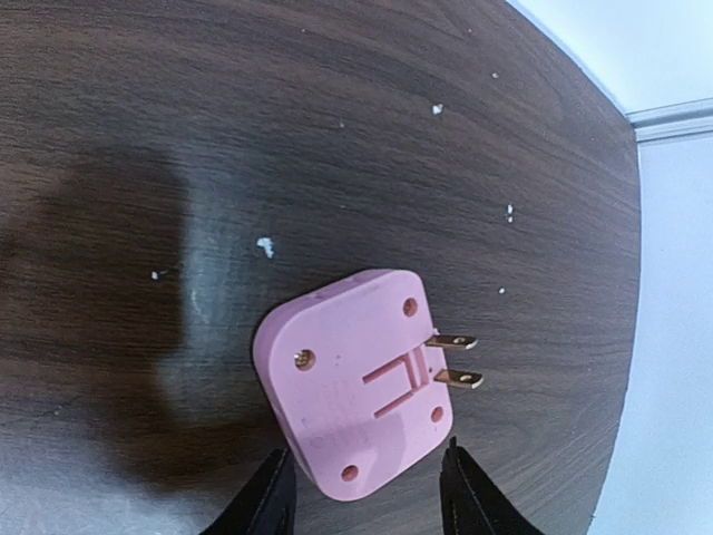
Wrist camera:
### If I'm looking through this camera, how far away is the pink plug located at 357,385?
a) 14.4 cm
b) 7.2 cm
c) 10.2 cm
c)

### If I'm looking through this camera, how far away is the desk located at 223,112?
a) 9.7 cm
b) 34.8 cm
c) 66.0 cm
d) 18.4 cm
a)

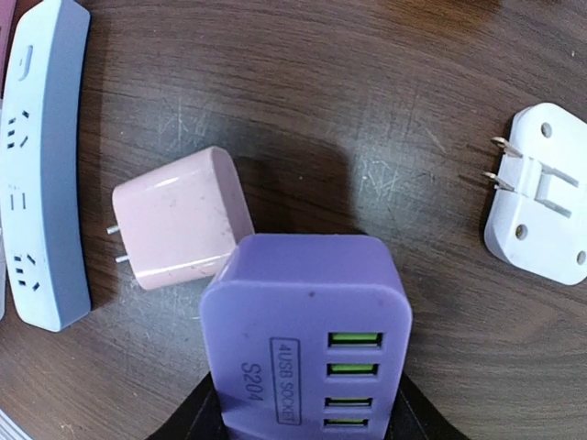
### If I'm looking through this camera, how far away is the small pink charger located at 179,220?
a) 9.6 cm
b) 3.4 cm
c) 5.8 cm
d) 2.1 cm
a)

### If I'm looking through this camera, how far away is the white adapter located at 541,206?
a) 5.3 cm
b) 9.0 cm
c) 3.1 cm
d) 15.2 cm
b)

